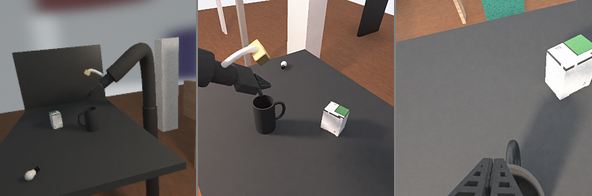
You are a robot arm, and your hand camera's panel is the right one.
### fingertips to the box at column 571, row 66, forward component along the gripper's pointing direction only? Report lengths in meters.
0.160 meters more.

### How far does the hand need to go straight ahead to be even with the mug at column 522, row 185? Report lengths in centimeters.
I'd say 8.7 centimeters.

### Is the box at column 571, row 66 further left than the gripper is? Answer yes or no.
no

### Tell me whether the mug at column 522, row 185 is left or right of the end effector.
It's right for the mug at column 522, row 185.

